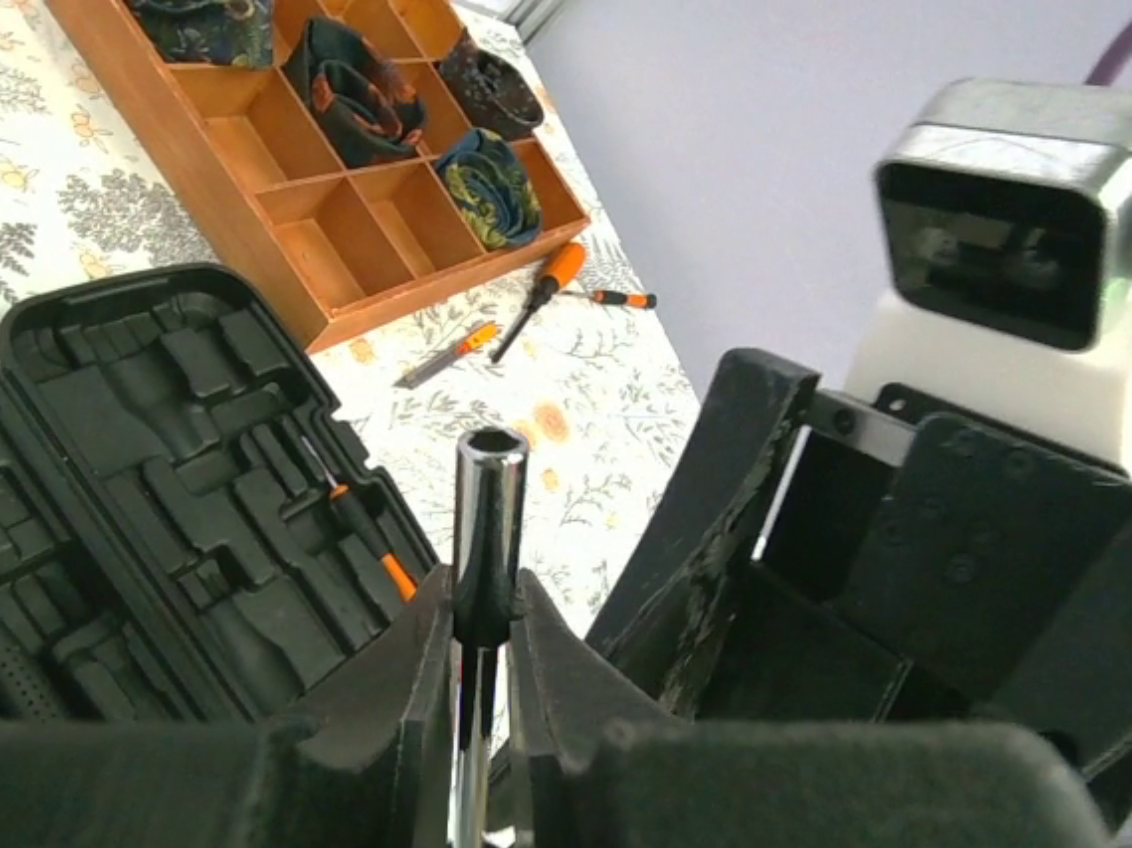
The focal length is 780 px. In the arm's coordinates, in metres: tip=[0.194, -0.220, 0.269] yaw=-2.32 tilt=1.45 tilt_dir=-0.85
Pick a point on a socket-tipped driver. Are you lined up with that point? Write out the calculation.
Socket-tipped driver: pixel (492, 510)
Spot straight below the gripper: (111, 763)
Offset right in the image ≈ -0.024 m (measured parallel to the ground, though from here the point appears right of the landing spot)
Offset up in the image ≈ -0.006 m (measured parallel to the ground, though from here the point appears above the landing spot)
Image right, in the arm's axes = (cos(yaw), sin(yaw)) = (cos(-2.32), sin(-2.32)) = (-0.681, -0.732)
Image up, in the arm's axes = (-sin(yaw), cos(yaw)) = (0.732, -0.681)
Move = offset right × image right + offset up × image up = -0.024 × (-0.681, -0.732) + (-0.006) × (0.732, -0.681) = (0.012, 0.022) m
Goal = tip + move = (0.194, -0.220) + (0.012, 0.022) = (0.206, -0.198) m
Distance to move = √(0.012² + 0.022²) = 0.025 m
Lined up (within 0.02 m)? 0.025 ≥ 0.02, so no
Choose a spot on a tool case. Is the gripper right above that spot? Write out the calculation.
Tool case: pixel (160, 458)
Spot straight below the gripper: (111, 763)
Offset right in the image ≈ -0.010 m (measured parallel to the ground, though from here the point appears right of the landing spot)
Offset up in the image ≈ 0.140 m
Image right, in the arm's axes = (cos(yaw), sin(yaw)) = (cos(-2.32), sin(-2.32)) = (-0.681, -0.732)
Image up, in the arm's axes = (-sin(yaw), cos(yaw)) = (0.732, -0.681)
Move = offset right × image right + offset up × image up = -0.010 × (-0.681, -0.732) + 0.140 × (0.732, -0.681) = (0.109, -0.088) m
Goal = tip + move = (0.194, -0.220) + (0.109, -0.088) = (0.303, -0.308) m
Distance to move = √(0.109² + (-0.088)²) = 0.140 m
Lined up (within 0.02 m)? 0.140 ≥ 0.02, so no
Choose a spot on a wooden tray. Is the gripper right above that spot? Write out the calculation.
Wooden tray: pixel (325, 229)
Spot straight below the gripper: (111, 763)
Offset right in the image ≈ 0.057 m
Offset up in the image ≈ 0.359 m
Image right, in the arm's axes = (cos(yaw), sin(yaw)) = (cos(-2.32), sin(-2.32)) = (-0.681, -0.732)
Image up, in the arm's axes = (-sin(yaw), cos(yaw)) = (0.732, -0.681)
Move = offset right × image right + offset up × image up = 0.057 × (-0.681, -0.732) + 0.359 × (0.732, -0.681) = (0.224, -0.286) m
Goal = tip + move = (0.194, -0.220) + (0.224, -0.286) = (0.418, -0.506) m
Distance to move = √(0.224² + (-0.286)²) = 0.363 m
Lined up (within 0.02 m)? 0.363 ≥ 0.02, so no
